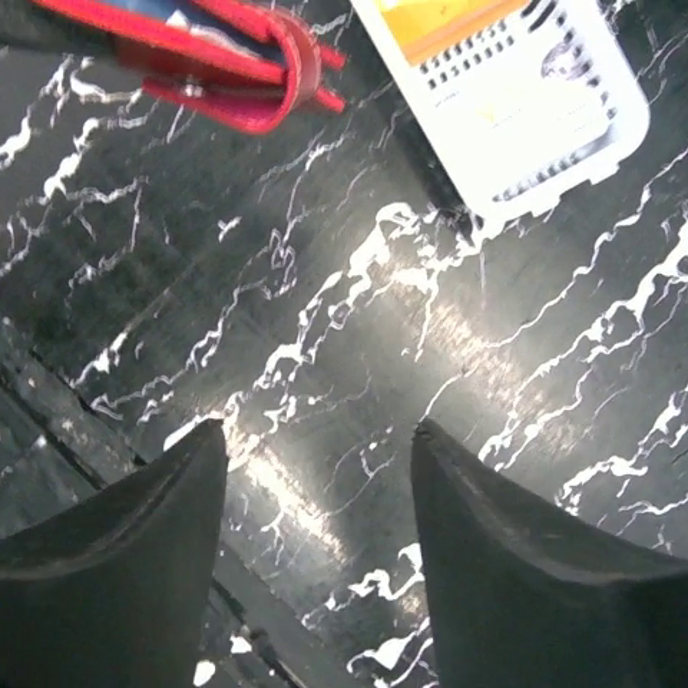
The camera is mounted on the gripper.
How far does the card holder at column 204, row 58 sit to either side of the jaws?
0.020 metres to the left.
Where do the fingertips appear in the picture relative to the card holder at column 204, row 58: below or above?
Below.
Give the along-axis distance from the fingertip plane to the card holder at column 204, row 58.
Approximately 0.031 metres.
